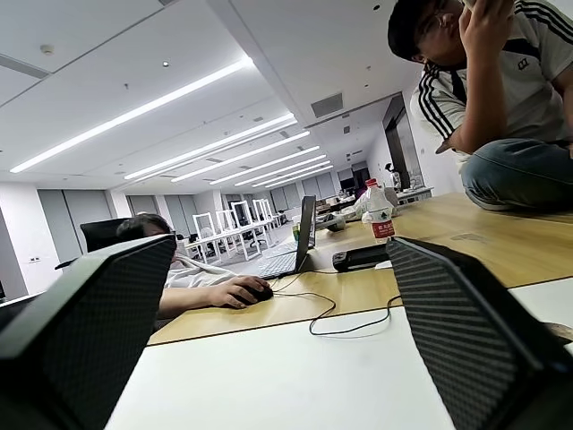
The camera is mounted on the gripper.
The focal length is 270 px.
estimated depth of the laptop:
0.881 m
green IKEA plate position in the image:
No green IKEA plate in this image
